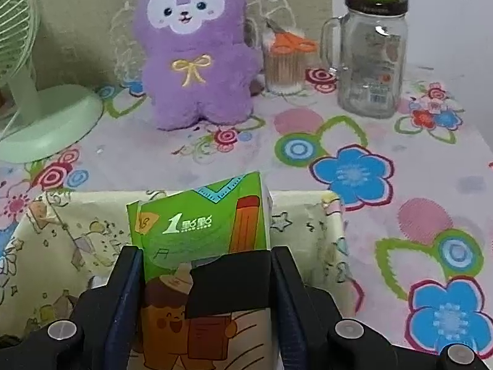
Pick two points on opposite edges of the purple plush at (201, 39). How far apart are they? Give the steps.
Physical span ~ 11.6 cm
Endpoints: (146, 55), (243, 28)
Span in pixels = sqrt((243 - 146)**2 + (55 - 28)**2) = 101 px
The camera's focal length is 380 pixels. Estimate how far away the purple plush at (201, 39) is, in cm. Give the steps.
Depth = focal length * physical span / span in pixels = 380 * 11.6 / 101 = 43.6 cm
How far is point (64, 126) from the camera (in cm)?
46.4
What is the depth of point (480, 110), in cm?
52.6
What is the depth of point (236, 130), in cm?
43.2
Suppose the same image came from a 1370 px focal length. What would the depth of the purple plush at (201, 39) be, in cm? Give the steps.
Depth = focal length * physical span / span in pixels = 1370 * 11.6 / 101 = 157.3 cm
